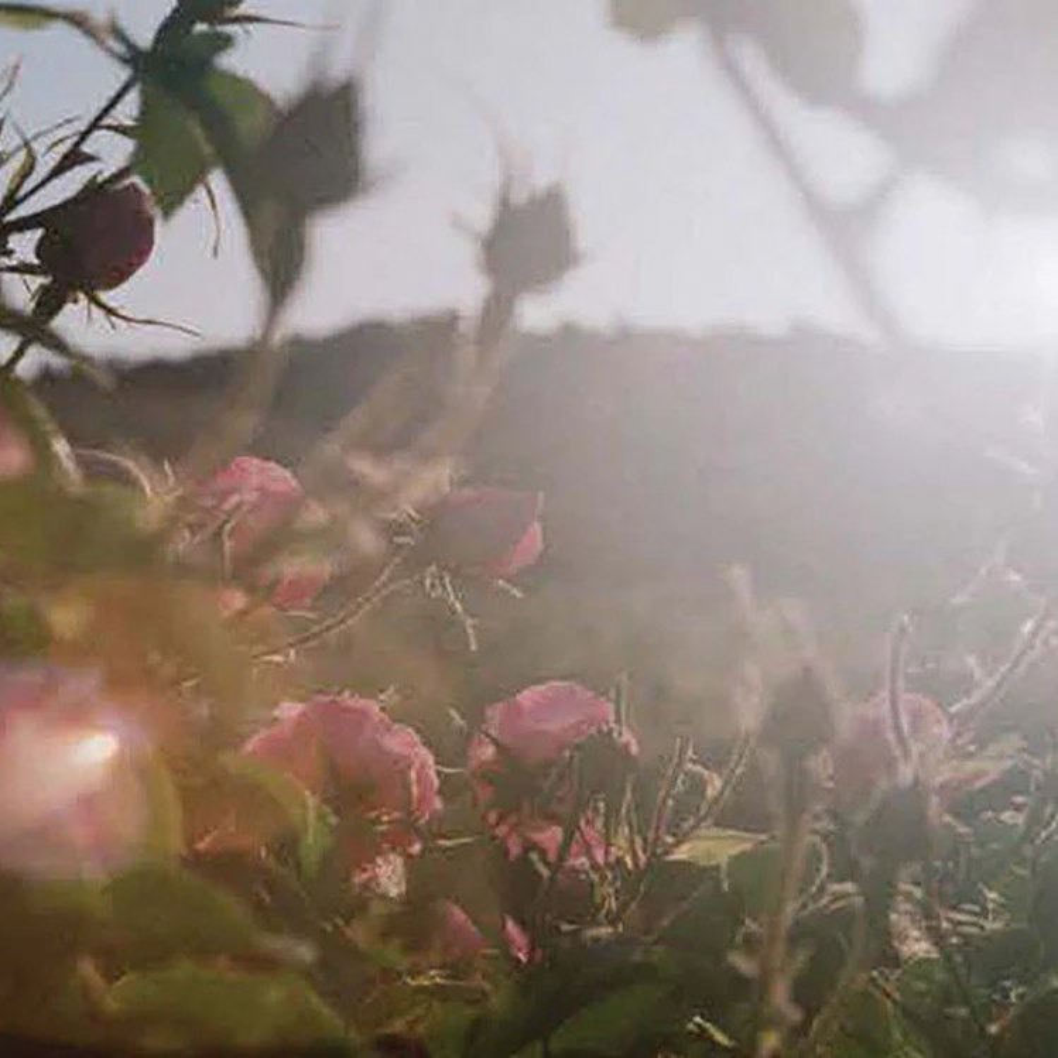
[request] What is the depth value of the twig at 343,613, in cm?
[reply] 105.0 centimetres.
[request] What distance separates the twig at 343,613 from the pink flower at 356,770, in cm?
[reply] 10.3 centimetres.
